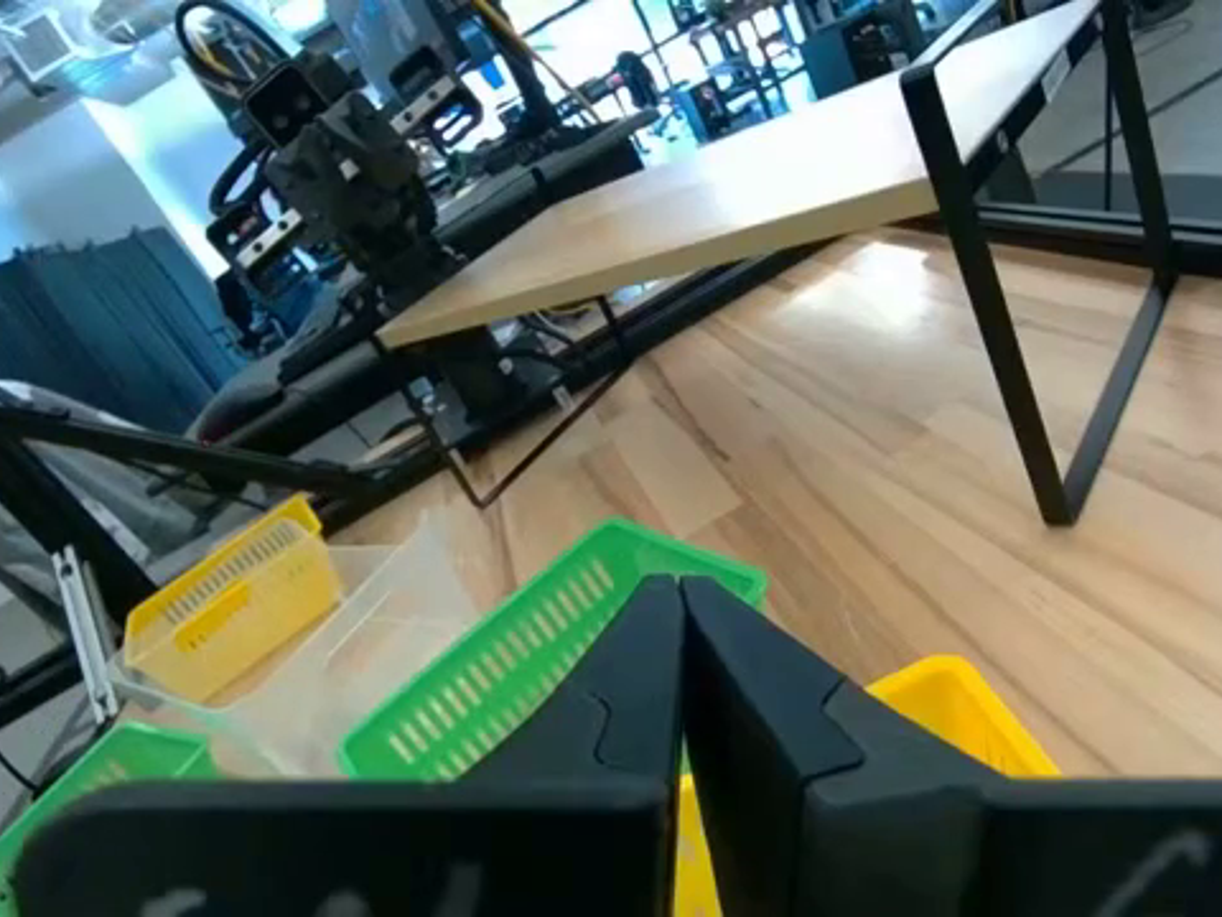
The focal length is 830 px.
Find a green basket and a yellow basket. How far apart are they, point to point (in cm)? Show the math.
Green basket: pixel (141, 752), depth ≈ 44.2 cm
Yellow basket: pixel (253, 594), depth ≈ 57.0 cm
Difference in the image plane ≈ 6.6 cm
Depth difference = 57.0 − 44.2 = 12.8 cm
Straight-line distance = √(difference in the image plane² + depth difference²) = √(6.6² + 12.8²) = 14.4 cm
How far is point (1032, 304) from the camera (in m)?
0.47
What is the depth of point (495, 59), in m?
1.29
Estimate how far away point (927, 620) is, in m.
0.31
